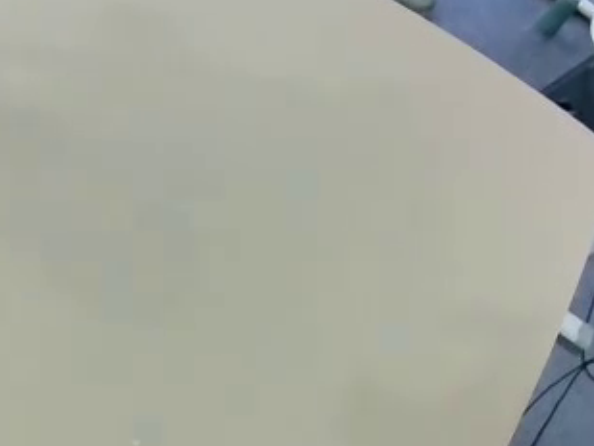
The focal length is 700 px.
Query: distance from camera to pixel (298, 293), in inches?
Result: 22.8
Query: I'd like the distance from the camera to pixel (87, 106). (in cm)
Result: 60.0
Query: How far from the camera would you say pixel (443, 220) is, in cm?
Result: 62.9
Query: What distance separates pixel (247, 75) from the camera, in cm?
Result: 64.1
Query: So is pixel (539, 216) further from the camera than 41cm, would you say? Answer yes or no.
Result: yes
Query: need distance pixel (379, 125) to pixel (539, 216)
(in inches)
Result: 7.0
